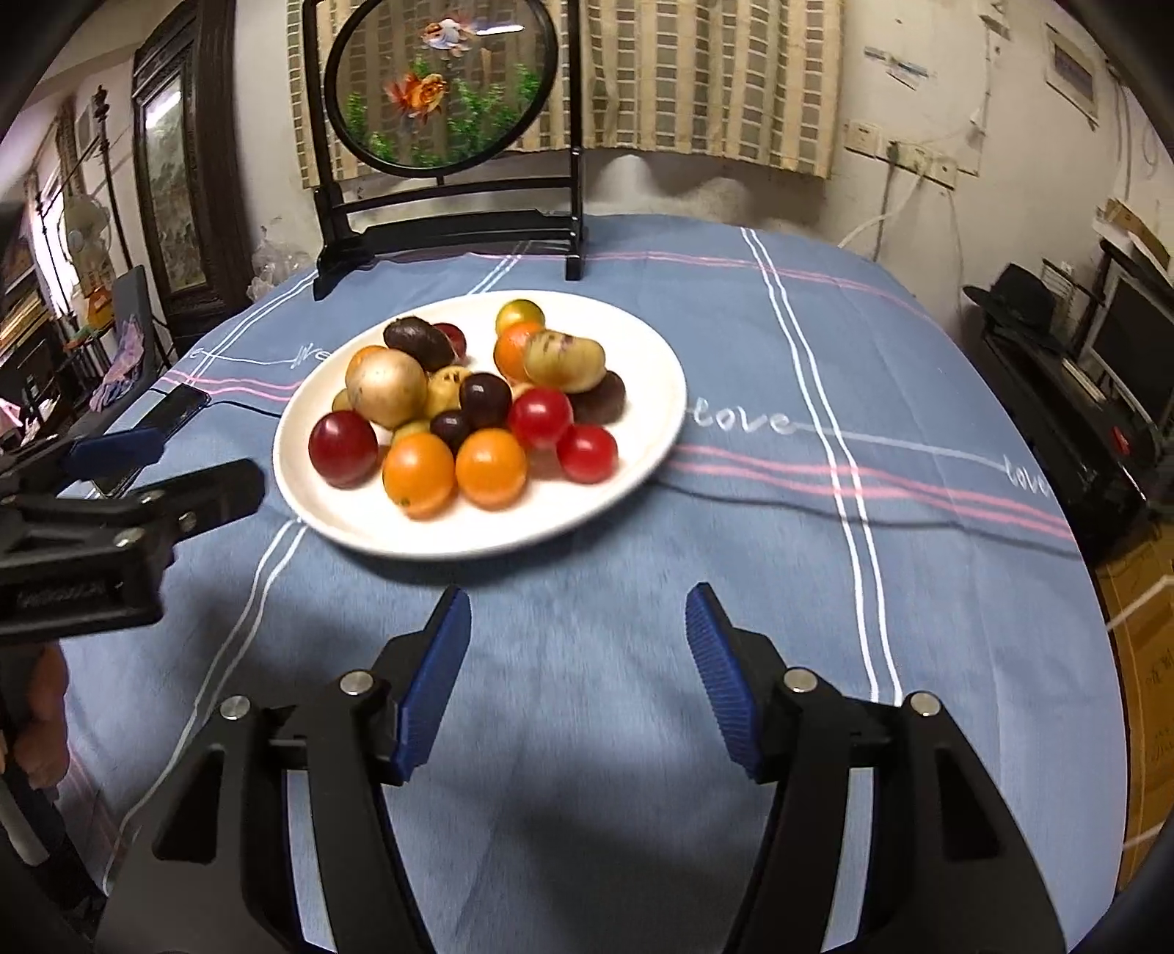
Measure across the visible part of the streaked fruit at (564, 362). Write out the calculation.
Actual size ≈ 4.6 cm
Endpoints: (521, 353), (606, 372)
Apparent size = sqrt((606 - 521)^2 + (372 - 353)^2) = 87 px
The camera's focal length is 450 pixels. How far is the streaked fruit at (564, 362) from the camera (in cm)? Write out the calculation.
Depth = focal length * actual size / apparent size = 450 * 4.6 / 87 = 23.8 cm
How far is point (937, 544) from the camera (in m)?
0.19
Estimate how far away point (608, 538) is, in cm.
21.6
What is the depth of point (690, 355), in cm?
32.9
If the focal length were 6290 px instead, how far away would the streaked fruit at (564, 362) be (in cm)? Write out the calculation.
Depth = focal length * actual size / apparent size = 6290 * 4.6 / 87 = 332.6 cm
